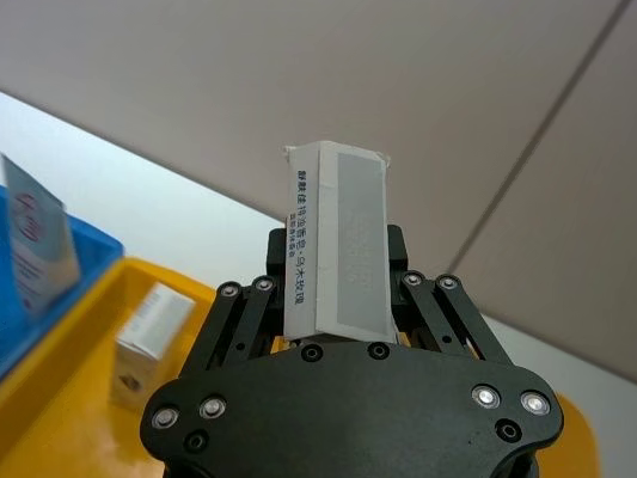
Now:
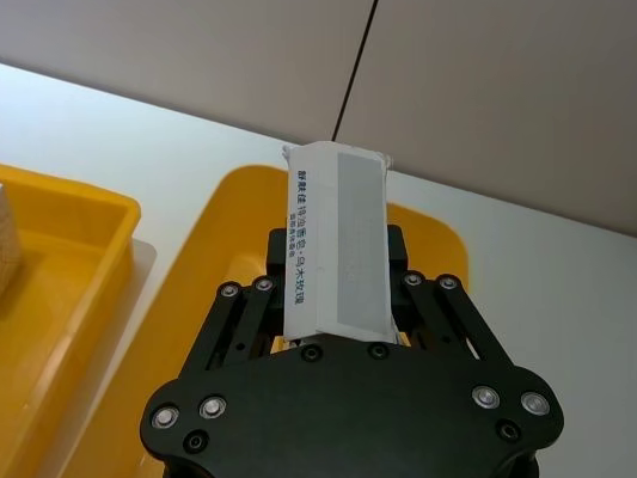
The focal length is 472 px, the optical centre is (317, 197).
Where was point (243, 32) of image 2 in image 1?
[389, 183]
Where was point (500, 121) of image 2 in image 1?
[619, 298]
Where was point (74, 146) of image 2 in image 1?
[223, 257]
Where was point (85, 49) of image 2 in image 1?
[243, 172]
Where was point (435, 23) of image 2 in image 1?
[571, 206]
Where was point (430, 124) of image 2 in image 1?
[547, 288]
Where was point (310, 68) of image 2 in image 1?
[442, 222]
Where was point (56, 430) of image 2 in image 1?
out of view
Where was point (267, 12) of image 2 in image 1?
[415, 172]
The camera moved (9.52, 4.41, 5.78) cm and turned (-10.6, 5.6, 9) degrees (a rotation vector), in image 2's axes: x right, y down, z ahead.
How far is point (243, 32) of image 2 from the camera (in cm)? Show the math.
Same point in image 1: (389, 183)
Lens distortion: small
With the camera's turn undone = (389, 183) rotated by (10.6, -5.6, -9) degrees = (334, 87)
Parallax in x = 334 − 243 = 91 px
Pixels from centre = 334 − 317 = 17 px
Depth = (focal length × move right − pixels from centre × move ahead) ÷ parallax = (472 × 9.52 − 17 × 5.78) ÷ 91 = (4493.44 − 98.26) ÷ 91 = 4395.18 ÷ 91 = 48.3 cm
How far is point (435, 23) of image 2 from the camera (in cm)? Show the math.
Same point in image 1: (571, 206)
Lens distortion: small
With the camera's turn undone = (571, 206) rotated by (10.6, -5.6, -9) degrees = (511, 84)
Parallax in x = 511 − 435 = 76 px
Pixels from centre = 511 − 317 = 194 px
Depth = (focal length × move right − pixels from centre × move ahead) ÷ parallax = (472 × 9.52 − 194 × 5.78) ÷ 76 = (4493.44 − 1121.32) ÷ 76 = 3372.12 ÷ 76 = 44.4 cm
